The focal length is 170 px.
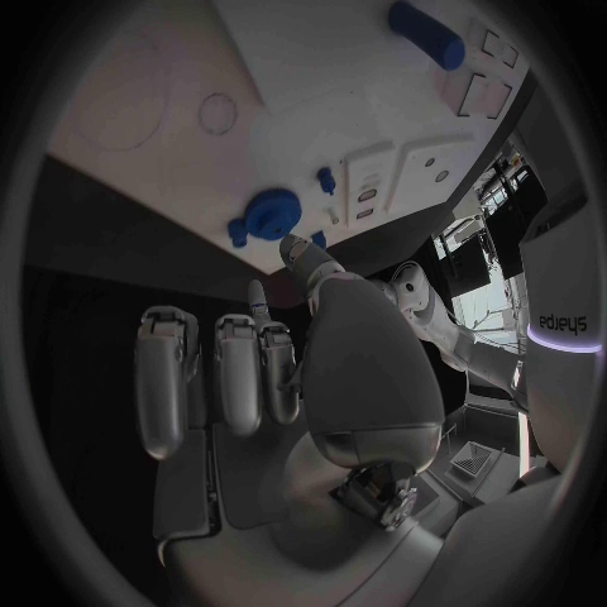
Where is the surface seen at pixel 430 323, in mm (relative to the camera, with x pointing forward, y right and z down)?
(354, 334, 41)

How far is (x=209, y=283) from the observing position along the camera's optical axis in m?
0.283

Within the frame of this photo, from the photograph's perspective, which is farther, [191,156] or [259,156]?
[259,156]

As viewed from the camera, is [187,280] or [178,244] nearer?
[178,244]

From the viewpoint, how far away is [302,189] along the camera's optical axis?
0.156m

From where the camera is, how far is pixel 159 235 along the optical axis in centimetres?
13.7

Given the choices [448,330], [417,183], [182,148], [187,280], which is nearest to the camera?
[182,148]

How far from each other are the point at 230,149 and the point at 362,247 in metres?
0.328

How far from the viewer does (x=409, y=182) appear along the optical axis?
0.549 ft

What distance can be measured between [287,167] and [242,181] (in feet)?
0.129

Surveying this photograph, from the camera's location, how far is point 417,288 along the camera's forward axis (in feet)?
1.002

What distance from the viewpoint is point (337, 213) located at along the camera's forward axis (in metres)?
0.209

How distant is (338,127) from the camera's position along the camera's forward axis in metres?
0.100

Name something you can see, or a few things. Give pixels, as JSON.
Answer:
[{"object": "dark panel", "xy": [562, 324]}]

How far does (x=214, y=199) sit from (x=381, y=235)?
1.058 feet

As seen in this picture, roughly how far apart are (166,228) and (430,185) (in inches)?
13.10

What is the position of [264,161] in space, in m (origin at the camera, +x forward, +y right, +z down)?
(0.114, -0.027, -0.089)

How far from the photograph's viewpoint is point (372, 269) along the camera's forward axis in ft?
1.984
